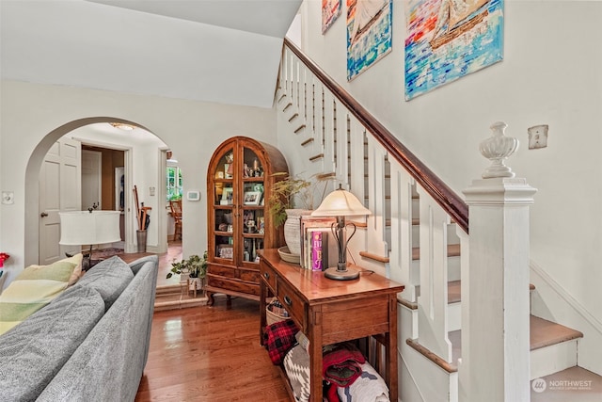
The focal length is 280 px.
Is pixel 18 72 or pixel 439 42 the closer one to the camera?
pixel 439 42

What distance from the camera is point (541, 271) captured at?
146 centimetres

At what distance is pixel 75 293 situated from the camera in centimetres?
113

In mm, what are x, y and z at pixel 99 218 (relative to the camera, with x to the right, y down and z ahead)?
(-1662, 147, 2332)

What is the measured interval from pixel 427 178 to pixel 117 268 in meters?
1.66

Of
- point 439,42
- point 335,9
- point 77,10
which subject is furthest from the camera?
point 335,9

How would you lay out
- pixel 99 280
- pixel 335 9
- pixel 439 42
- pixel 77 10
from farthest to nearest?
pixel 335 9 > pixel 77 10 > pixel 439 42 > pixel 99 280

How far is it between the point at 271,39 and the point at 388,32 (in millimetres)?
1292

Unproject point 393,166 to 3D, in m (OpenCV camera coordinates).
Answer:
(0.49, -0.19, 1.51)

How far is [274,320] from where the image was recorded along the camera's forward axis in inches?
85.4

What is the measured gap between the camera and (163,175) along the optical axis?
5395 millimetres

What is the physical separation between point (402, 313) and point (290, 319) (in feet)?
2.85

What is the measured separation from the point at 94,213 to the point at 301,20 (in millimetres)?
3591

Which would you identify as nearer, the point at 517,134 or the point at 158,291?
the point at 517,134

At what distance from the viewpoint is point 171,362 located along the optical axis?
2.05 metres

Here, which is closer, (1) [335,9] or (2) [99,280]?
(2) [99,280]

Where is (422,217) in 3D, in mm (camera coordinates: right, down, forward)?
(593, 82, 1378)

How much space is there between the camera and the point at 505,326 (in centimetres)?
86

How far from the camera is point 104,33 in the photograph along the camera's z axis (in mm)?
2695

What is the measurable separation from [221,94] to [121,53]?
3.44ft

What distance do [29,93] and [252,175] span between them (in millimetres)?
2443

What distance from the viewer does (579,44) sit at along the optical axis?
4.27 ft

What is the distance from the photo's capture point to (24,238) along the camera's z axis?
2.93m
